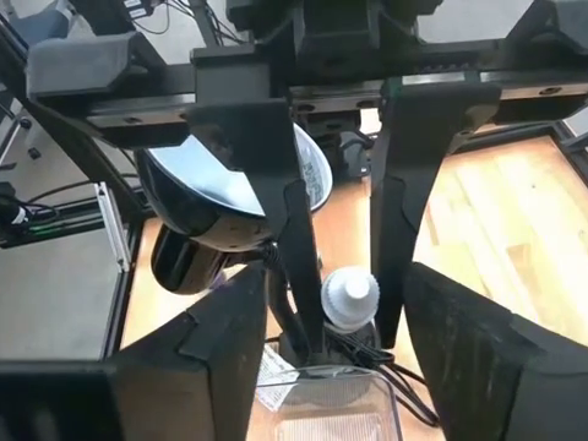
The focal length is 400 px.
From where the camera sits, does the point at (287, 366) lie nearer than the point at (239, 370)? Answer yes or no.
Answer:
no
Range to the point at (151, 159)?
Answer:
The camera is 21.2 cm from the point at (151, 159).
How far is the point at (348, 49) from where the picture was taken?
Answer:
The camera is 11.7 cm from the point at (348, 49).
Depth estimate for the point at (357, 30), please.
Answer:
Looks like 11.3 cm.
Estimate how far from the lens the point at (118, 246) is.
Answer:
68.4 cm from the camera.
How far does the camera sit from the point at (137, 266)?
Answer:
67.8 cm or so.
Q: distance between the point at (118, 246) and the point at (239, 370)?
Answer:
It's about 67.3 cm.
